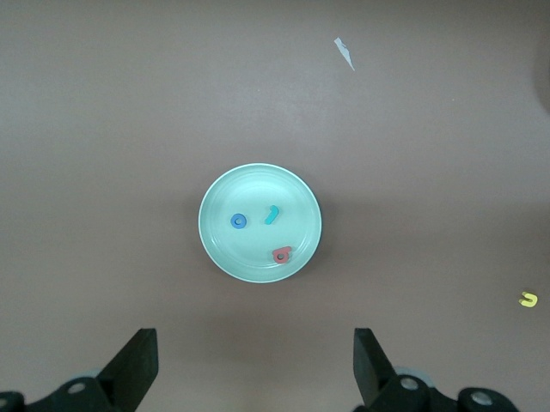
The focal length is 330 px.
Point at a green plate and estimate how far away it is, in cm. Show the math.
Location: (239, 245)
Endpoints: (198, 223), (320, 223)
Apparent span = 320 - 198 = 122 px
Physical span ≈ 19.7 cm
Distance = focal length × physical span / apparent span = 330 × 19.7 / 122 = 53.3 cm
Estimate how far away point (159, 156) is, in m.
0.546
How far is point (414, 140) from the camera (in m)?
0.527
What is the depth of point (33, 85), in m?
0.530
